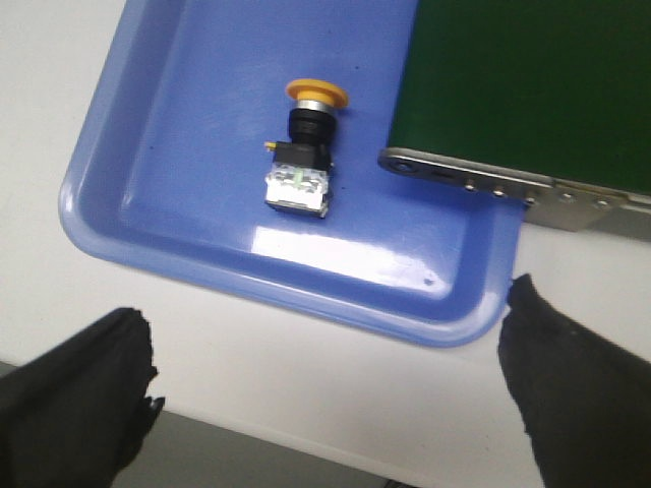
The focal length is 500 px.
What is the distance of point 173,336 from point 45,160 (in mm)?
151

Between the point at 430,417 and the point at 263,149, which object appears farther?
the point at 263,149

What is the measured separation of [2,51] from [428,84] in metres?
0.31

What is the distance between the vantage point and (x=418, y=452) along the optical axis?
0.27 metres

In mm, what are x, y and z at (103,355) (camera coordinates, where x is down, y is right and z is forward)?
(21, -36, 80)

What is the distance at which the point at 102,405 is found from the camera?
3.19 inches

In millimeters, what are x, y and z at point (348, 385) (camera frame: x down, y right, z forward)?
(93, 12, 284)

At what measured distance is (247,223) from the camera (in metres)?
0.31

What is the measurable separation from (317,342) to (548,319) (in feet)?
0.71

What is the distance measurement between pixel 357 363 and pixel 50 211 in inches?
8.70

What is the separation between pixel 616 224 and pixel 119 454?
0.29 metres

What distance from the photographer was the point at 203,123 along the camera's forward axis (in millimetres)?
329

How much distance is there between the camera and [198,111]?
1.088 ft

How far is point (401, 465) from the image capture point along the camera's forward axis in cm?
27.2

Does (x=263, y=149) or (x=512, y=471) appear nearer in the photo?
(x=512, y=471)

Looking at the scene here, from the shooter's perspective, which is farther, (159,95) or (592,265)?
(159,95)

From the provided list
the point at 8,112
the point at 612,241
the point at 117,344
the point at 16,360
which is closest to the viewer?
the point at 117,344

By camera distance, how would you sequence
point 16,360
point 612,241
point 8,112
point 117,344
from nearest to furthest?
point 117,344, point 612,241, point 16,360, point 8,112

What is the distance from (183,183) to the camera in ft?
1.05

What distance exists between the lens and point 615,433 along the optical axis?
0.07 meters

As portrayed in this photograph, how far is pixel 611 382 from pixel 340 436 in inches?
9.13

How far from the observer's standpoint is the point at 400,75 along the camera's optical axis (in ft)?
1.06

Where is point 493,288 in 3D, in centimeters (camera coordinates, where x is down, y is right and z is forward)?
(3.5, 8.7, 26.1)
